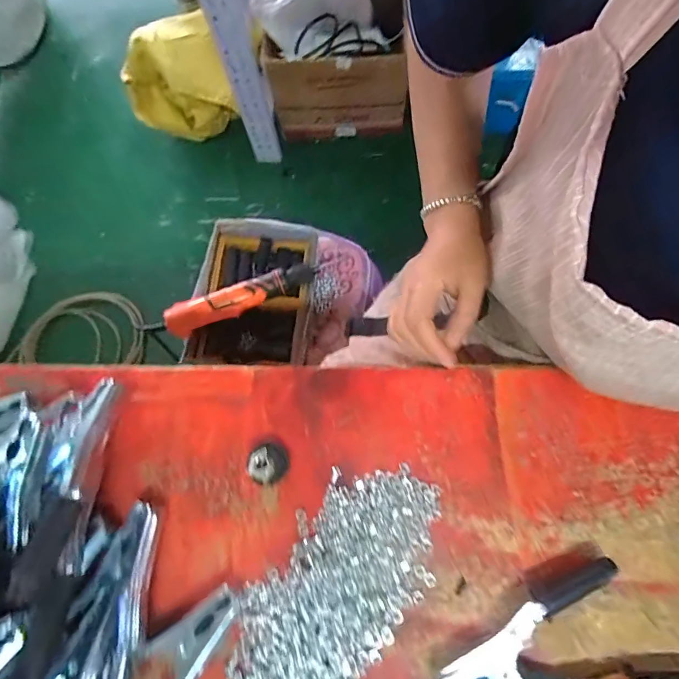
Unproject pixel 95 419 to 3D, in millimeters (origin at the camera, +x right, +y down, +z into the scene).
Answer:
(-178, 59, 310)

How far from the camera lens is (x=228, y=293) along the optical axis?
62.3 centimetres

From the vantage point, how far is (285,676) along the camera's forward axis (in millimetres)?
281

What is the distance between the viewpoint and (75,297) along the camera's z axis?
1284mm

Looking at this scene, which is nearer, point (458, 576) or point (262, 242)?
point (458, 576)

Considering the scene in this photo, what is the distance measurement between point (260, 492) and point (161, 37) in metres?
1.475

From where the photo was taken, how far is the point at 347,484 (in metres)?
0.319

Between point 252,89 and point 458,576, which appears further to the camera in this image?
point 252,89

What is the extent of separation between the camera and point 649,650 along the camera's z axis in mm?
279

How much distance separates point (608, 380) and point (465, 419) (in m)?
0.114

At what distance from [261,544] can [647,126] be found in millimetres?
340

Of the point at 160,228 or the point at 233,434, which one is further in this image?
the point at 160,228

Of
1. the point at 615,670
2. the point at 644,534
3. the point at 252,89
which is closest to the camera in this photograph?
the point at 615,670

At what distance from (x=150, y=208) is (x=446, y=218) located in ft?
4.221

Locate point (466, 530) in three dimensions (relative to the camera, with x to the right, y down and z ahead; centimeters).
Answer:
(9.7, 14.6, 30.7)

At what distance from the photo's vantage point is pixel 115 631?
279mm

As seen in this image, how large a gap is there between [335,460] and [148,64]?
1.492 m

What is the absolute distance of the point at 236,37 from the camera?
101.0 centimetres

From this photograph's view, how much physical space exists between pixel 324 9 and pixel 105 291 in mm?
1044

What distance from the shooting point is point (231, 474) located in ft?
1.088

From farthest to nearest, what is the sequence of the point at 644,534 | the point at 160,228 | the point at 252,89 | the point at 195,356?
the point at 160,228 → the point at 252,89 → the point at 195,356 → the point at 644,534

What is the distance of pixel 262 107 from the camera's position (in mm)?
1226

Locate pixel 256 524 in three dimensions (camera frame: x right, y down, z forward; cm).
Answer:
(-6.2, 14.1, 31.5)
